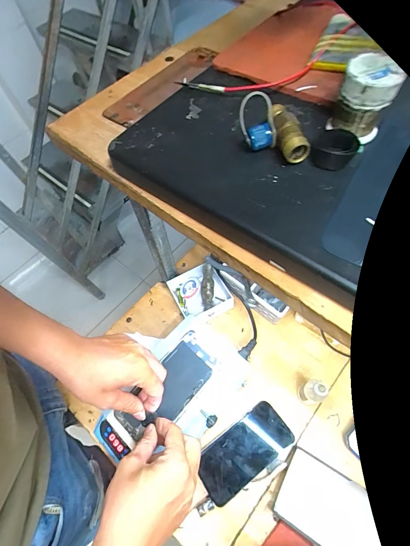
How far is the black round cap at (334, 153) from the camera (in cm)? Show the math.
Endpoints: (310, 147), (360, 147)
Physical span ≈ 3.3 cm
Span in the image = 360 − 310 = 50 px
Focal length ≈ 290 px
Distance from the camera = focal length × physical span ÷ span in the image = 290 × 3.3 ÷ 50 = 19.1 cm
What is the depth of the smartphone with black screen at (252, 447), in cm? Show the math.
Endpoints: (204, 488), (284, 421)
Physical span ≈ 16.7 cm
Span in the image = √((284 − 204)² + (488 − 421)²) = 104 px
Distance from the camera = focal length × physical span ÷ span in the image = 290 × 16.7 ÷ 104 = 46.6 cm
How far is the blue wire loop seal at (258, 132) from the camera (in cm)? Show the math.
Endpoints: (252, 91), (261, 150)
Physical span ≈ 4.1 cm
Span in the image = √((261 − 252)² + (150 − 91)²) = 60 px
Distance from the camera = focal length × physical span ÷ span in the image = 290 × 4.1 ÷ 60 = 19.8 cm
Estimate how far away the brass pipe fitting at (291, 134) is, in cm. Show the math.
Endpoints: (273, 104), (301, 162)
Physical span ≈ 4.3 cm
Span in the image = √((301 − 273)² + (162 − 104)²) = 64 px
Distance from the camera = focal length × physical span ÷ span in the image = 290 × 4.3 ÷ 64 = 19.5 cm
